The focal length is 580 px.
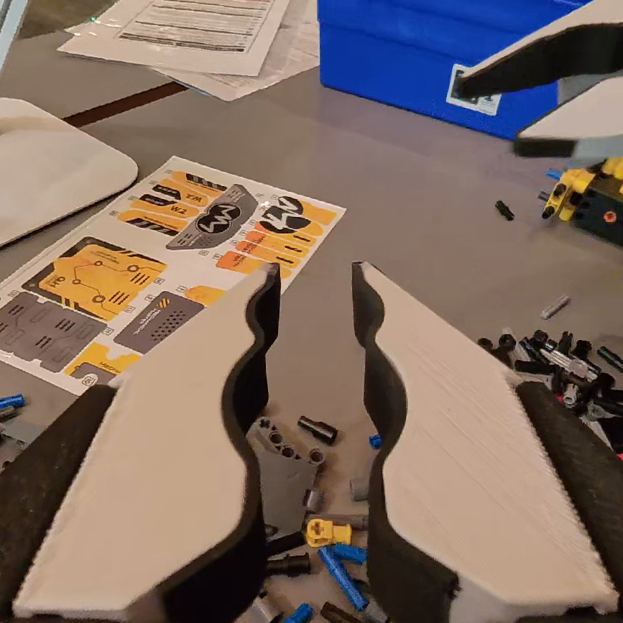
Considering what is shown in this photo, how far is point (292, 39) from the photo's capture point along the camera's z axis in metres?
0.586

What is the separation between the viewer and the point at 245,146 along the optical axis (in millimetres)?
418

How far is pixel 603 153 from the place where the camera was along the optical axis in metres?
0.152

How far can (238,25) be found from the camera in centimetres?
60.6

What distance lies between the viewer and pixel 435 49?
1.428ft

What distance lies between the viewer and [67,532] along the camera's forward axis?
7.1 centimetres

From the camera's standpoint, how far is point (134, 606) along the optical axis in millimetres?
62

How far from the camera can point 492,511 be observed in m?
0.073
